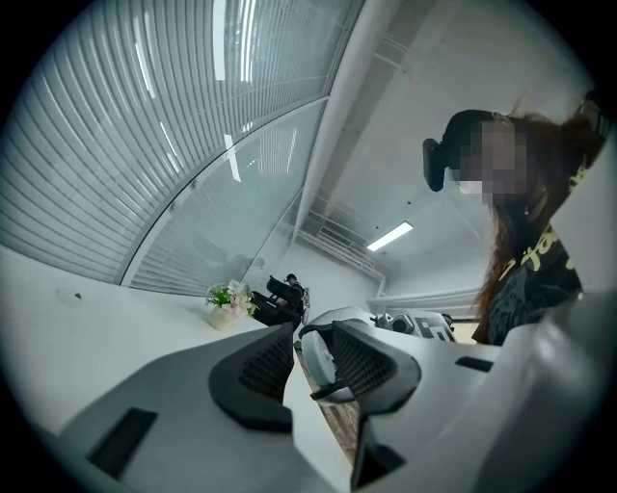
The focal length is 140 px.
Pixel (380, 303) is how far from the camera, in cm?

342.7 centimetres

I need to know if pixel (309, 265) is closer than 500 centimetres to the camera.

yes

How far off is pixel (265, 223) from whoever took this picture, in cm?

124.1 centimetres

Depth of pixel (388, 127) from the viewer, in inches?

57.4 inches

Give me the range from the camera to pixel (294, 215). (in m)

2.265 metres

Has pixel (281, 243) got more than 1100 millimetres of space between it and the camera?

yes

